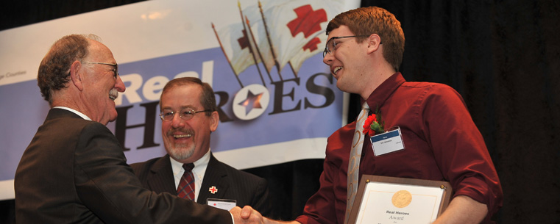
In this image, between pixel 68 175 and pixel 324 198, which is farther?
pixel 324 198

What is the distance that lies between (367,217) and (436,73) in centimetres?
178

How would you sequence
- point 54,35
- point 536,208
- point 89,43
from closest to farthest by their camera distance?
point 89,43, point 536,208, point 54,35

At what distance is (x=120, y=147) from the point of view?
228cm

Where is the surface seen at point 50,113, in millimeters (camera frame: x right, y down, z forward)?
(-993, 6, 2322)

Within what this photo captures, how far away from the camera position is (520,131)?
3.31 meters

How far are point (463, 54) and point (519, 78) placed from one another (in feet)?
1.24

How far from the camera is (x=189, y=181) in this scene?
338 centimetres

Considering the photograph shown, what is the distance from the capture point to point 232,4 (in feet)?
13.9

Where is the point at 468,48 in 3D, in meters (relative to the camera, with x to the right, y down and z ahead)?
(1.24, -0.42, 3.54)

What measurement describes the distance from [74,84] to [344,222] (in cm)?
135

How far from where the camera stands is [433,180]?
2.13 metres

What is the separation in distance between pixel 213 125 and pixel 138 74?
112 centimetres

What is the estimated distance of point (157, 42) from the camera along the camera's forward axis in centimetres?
449

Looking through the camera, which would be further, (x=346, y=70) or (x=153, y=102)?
(x=153, y=102)

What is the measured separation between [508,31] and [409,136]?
64.6 inches

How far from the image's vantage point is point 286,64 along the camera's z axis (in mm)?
3902

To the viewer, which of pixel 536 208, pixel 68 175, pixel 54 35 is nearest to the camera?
pixel 68 175

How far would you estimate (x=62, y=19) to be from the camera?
4.84 metres

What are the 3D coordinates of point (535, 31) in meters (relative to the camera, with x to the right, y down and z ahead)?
(1.61, -0.51, 3.38)

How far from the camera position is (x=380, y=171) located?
228cm

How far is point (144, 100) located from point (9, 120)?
52.7 inches
